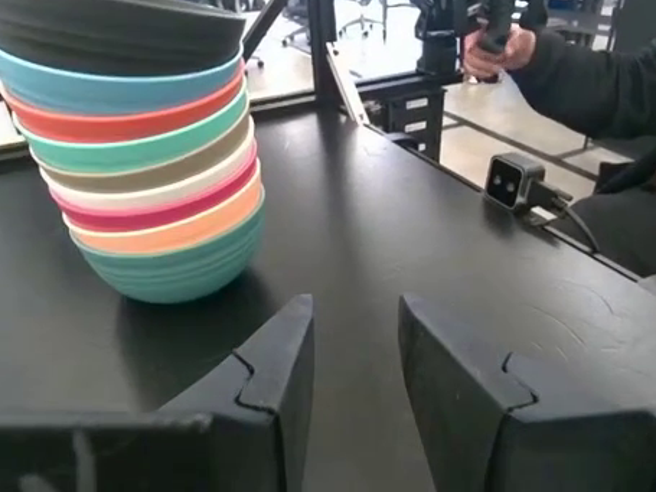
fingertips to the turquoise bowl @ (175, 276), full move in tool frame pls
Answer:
The TCP reaches the turquoise bowl @ (175, 276) after a tool-frame translation of 111 millimetres left, 85 millimetres down and 208 millimetres forward.
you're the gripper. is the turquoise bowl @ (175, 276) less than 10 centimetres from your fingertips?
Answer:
Nope
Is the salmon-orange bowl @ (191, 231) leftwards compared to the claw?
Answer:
Yep
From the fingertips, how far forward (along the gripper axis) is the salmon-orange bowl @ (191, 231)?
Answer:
I'd say 202 millimetres.
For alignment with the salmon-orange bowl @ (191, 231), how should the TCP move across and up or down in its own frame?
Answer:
Move the gripper 95 millimetres left and 49 millimetres down.
